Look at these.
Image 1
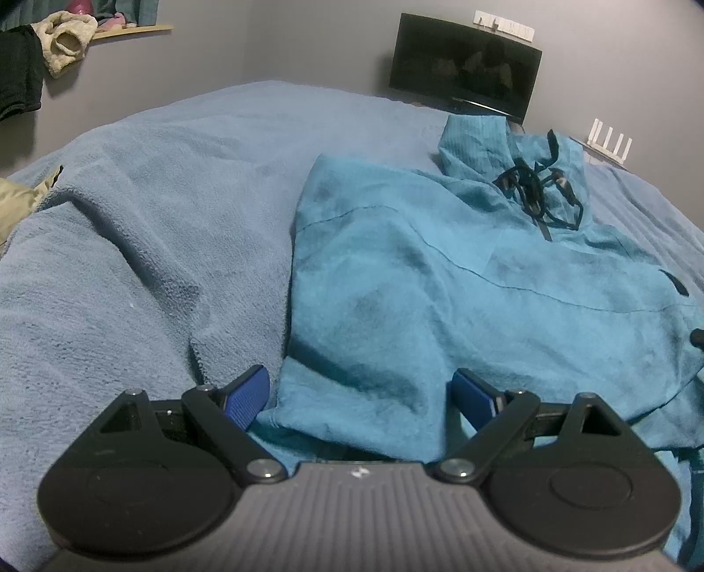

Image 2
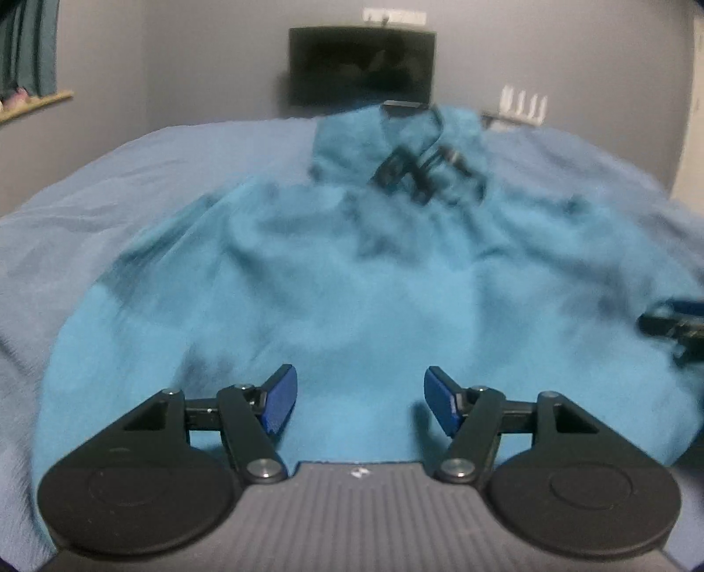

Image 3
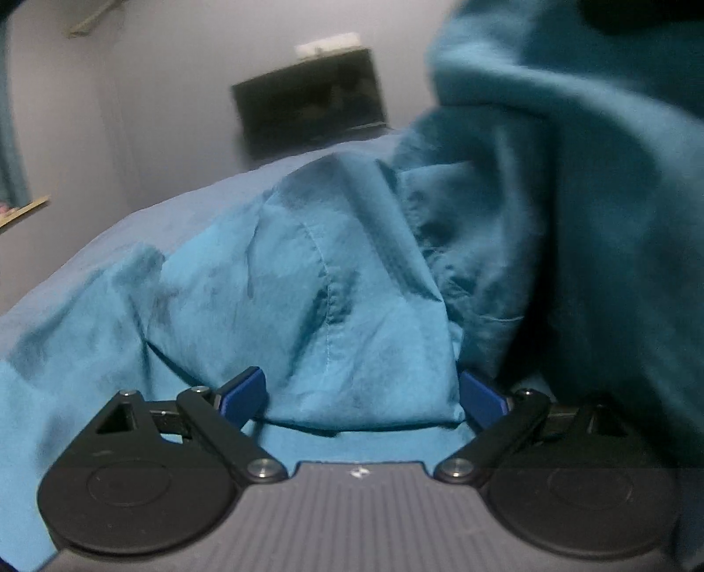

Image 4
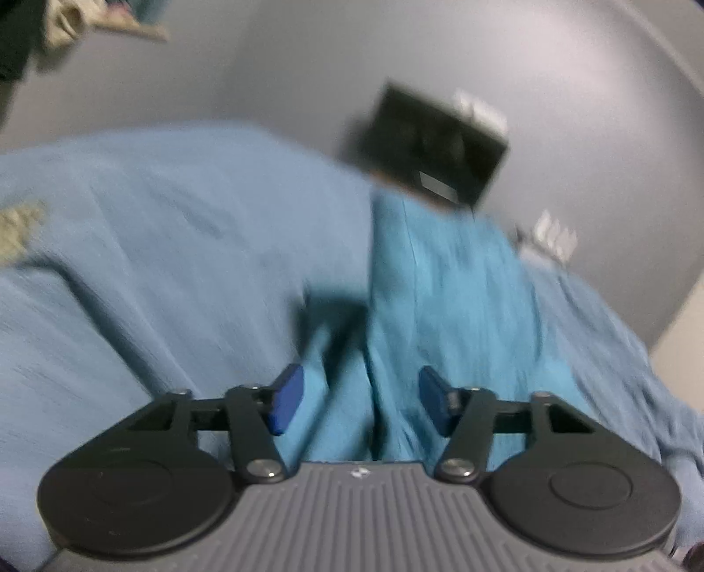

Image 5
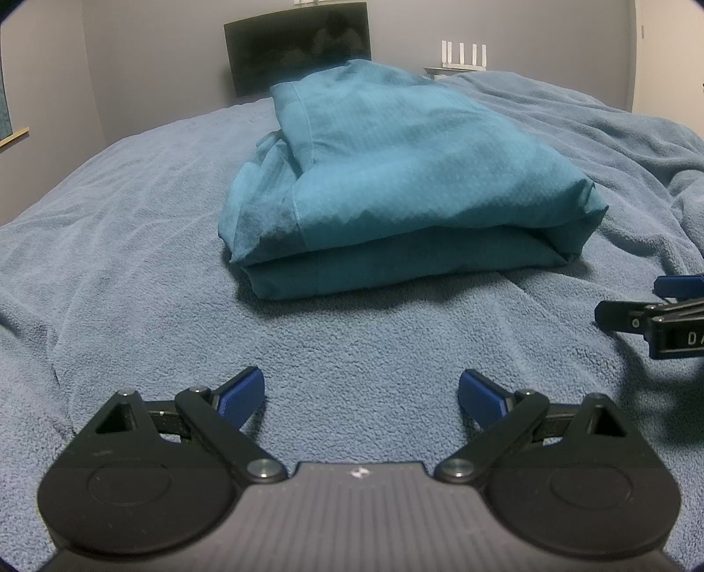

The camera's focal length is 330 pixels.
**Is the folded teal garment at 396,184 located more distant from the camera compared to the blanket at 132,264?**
No.

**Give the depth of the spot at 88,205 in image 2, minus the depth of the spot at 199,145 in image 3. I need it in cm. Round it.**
-140 centimetres.

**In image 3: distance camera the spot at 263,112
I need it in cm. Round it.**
149 centimetres.

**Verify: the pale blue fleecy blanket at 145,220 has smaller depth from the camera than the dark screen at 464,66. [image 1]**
Yes.

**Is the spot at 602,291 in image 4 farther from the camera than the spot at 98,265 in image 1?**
Yes.

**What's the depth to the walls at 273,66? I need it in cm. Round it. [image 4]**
176 centimetres.

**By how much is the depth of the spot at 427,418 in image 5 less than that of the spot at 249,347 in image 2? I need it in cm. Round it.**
5 centimetres.

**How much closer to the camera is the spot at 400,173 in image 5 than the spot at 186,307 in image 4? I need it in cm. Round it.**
11 centimetres.

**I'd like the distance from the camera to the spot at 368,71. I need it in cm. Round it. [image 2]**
140 centimetres.

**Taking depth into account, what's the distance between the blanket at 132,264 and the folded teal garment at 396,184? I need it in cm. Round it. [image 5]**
24 centimetres.

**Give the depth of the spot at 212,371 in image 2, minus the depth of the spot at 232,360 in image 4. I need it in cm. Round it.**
-10 centimetres.

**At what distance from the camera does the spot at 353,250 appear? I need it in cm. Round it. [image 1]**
24 centimetres.

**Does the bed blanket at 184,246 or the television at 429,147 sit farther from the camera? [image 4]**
The television.

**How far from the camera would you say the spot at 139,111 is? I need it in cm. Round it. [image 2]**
160 centimetres.

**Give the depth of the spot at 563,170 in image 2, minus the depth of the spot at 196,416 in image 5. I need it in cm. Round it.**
57 centimetres.

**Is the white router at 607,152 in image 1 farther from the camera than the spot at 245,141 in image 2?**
Yes.

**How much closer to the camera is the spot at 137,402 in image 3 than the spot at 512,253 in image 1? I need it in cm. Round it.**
24 centimetres.

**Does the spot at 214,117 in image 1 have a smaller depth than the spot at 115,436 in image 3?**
No.

